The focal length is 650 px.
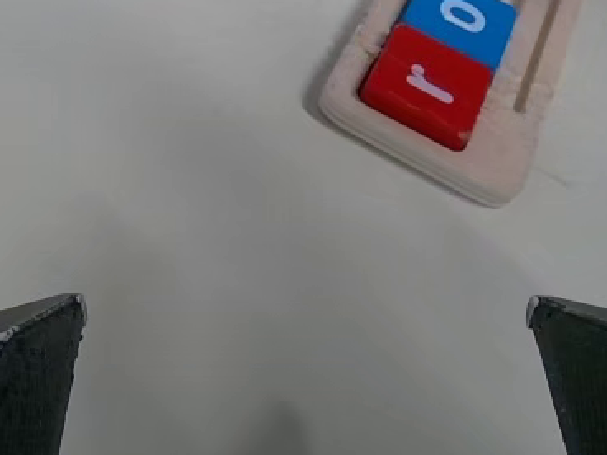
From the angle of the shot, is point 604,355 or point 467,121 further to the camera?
point 467,121

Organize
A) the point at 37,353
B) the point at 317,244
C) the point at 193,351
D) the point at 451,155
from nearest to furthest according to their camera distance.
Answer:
the point at 37,353
the point at 193,351
the point at 317,244
the point at 451,155

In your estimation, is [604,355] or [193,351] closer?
[604,355]

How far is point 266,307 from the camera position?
5.32 inches

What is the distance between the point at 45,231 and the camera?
5.11 inches

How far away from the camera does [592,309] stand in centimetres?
9.4

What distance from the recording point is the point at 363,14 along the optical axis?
0.631 feet

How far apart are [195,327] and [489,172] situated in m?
0.090

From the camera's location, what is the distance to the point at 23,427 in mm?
72

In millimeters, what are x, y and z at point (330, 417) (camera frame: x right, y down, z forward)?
(5, 37, 126)

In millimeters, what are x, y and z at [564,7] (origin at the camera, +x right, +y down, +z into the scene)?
(80, -67, 210)

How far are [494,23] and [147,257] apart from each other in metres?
0.127

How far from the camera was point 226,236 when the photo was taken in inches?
5.58

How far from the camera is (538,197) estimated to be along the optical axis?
17.4cm

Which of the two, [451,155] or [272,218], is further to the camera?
[451,155]

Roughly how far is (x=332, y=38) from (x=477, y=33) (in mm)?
43

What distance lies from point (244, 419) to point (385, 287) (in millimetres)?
45

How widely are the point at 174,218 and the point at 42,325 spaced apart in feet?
0.203

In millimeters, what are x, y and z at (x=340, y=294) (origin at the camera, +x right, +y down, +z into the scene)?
(8, 15, 142)

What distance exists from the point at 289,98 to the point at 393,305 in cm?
6.0

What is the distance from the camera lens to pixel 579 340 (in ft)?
0.293

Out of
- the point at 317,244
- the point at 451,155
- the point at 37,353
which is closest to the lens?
the point at 37,353

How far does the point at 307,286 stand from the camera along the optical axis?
0.141 metres
